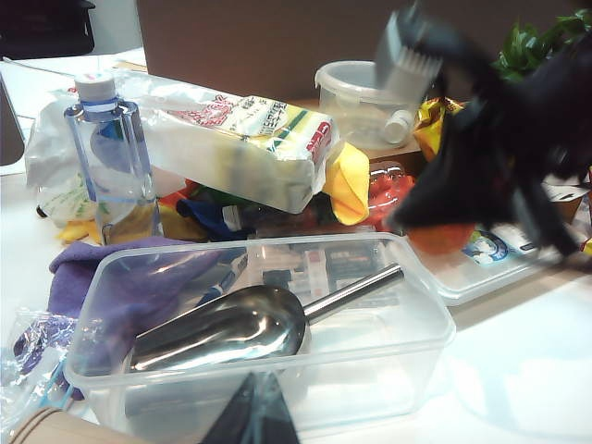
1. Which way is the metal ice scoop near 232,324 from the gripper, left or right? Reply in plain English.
Going by the photo, left.
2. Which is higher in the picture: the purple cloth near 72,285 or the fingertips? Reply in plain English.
In the picture, the purple cloth near 72,285 appears higher than the fingertips.
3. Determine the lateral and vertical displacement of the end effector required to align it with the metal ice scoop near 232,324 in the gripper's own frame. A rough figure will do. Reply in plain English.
Go 6 centimeters left and 20 centimeters down.
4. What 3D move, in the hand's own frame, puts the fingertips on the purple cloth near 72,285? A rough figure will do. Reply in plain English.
Move the gripper 22 centimeters left, 17 centimeters down and 26 centimeters forward.
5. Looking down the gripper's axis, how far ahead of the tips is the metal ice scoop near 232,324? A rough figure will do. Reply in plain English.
Around 24 centimeters forward.
